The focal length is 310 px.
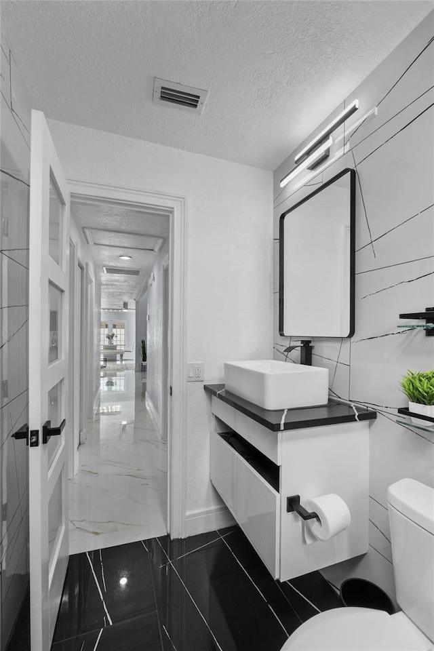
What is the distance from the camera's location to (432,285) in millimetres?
1052

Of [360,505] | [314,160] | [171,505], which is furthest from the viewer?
[171,505]

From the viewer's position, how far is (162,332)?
3.84 metres

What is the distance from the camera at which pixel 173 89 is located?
4.69 ft

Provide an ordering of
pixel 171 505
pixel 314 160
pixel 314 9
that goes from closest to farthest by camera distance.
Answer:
1. pixel 314 9
2. pixel 314 160
3. pixel 171 505

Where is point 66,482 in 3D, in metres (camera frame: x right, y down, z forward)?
(-0.77, 0.81, 1.59)

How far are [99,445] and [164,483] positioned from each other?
3.75 feet

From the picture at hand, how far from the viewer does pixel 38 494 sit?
1.00 metres

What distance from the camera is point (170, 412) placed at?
6.31 ft

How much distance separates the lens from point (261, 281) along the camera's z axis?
2.08 m

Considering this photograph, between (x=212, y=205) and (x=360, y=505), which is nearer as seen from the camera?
(x=360, y=505)

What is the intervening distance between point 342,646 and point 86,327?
3483 millimetres

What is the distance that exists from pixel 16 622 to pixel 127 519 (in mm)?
794

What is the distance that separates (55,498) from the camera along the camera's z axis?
1380 millimetres

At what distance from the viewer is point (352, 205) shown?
4.66 ft

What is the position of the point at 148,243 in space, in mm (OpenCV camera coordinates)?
(-846, -1004, 3799)

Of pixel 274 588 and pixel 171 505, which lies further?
pixel 171 505

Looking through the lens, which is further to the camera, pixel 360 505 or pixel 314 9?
pixel 360 505

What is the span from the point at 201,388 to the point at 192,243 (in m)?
0.89

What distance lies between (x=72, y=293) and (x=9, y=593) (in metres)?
2.03

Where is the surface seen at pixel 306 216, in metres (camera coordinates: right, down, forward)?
(0.50, -0.62, 1.75)

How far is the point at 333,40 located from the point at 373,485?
1778 mm

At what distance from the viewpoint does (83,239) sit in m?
3.46
